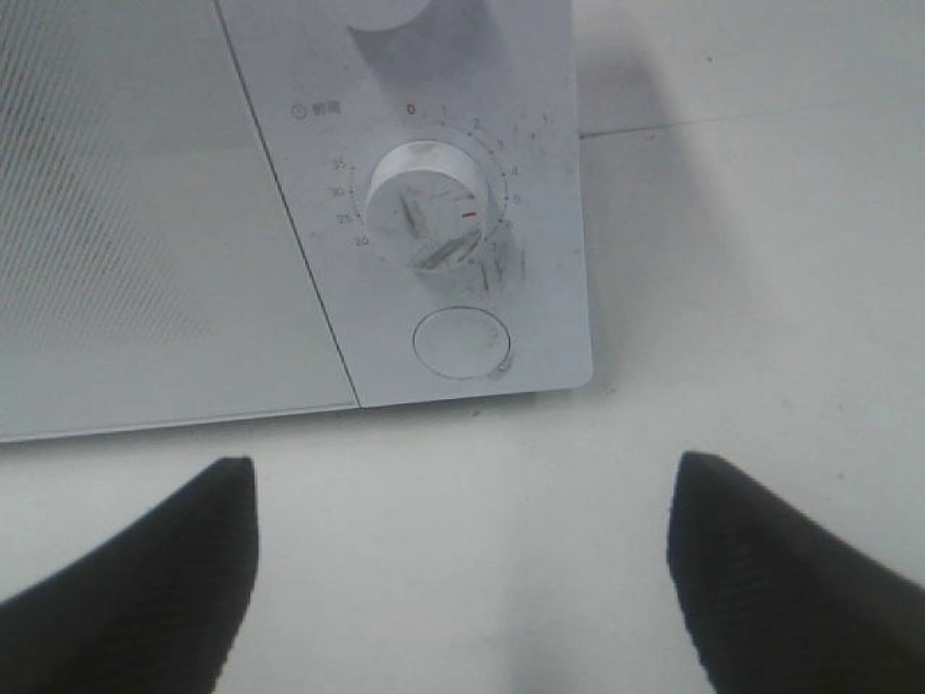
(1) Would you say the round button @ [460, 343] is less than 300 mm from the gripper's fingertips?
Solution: yes
